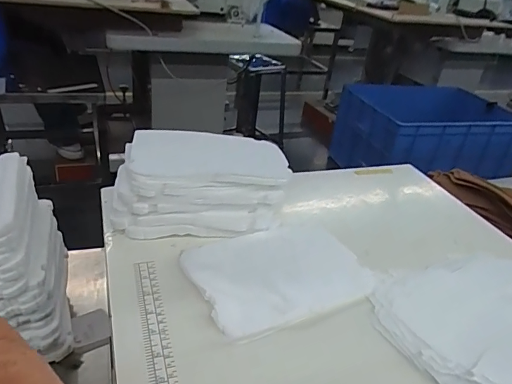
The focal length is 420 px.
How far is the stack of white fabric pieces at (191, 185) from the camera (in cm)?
54.7
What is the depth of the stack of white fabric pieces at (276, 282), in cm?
47.4
